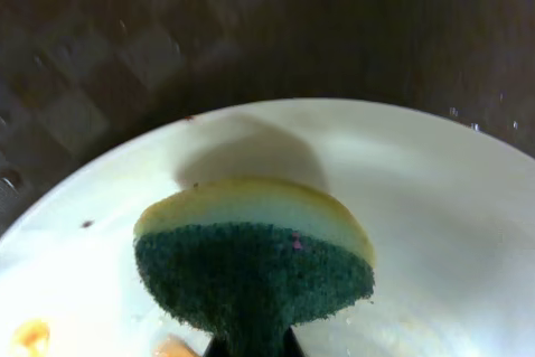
Q1. Judging by the image, how wide do you think the sponge is, in m?
A1. 0.042

Q2. Depth comparison between the sponge and the held plate: which is farther?
A2. held plate

